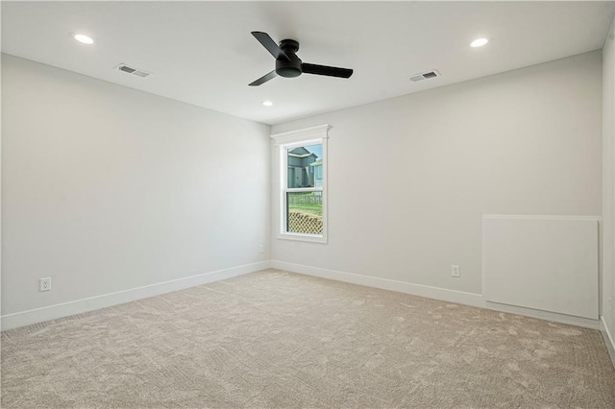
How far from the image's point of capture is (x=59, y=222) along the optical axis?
128 inches

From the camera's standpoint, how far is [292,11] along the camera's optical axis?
2301 millimetres

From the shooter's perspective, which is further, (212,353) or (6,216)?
(6,216)

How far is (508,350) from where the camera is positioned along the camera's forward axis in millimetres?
2475

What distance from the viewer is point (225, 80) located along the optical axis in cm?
356

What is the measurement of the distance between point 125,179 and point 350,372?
10.7 feet

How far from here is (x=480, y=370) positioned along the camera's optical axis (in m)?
2.19

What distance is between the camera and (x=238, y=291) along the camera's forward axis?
4148mm

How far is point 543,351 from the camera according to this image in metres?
2.45

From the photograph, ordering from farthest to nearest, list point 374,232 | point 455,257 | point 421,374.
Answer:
point 374,232 → point 455,257 → point 421,374

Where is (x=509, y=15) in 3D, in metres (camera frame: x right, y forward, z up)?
(1.51, 2.36, 1.41)

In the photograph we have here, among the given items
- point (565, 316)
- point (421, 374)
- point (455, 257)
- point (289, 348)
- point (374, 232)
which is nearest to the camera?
point (421, 374)

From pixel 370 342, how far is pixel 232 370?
1138 mm

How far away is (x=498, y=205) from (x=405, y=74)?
5.74 ft

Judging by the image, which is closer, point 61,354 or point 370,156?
point 61,354

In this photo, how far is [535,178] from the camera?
126 inches

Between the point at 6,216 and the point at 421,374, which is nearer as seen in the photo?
the point at 421,374

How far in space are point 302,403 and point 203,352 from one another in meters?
1.00

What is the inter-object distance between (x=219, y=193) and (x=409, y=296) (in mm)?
3059

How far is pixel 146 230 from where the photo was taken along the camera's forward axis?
3.96 m

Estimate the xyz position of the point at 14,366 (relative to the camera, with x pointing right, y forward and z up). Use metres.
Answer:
(-2.09, 2.26, -1.15)

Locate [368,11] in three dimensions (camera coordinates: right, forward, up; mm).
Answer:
(446, 2311, 1415)

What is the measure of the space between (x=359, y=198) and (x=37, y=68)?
12.7ft
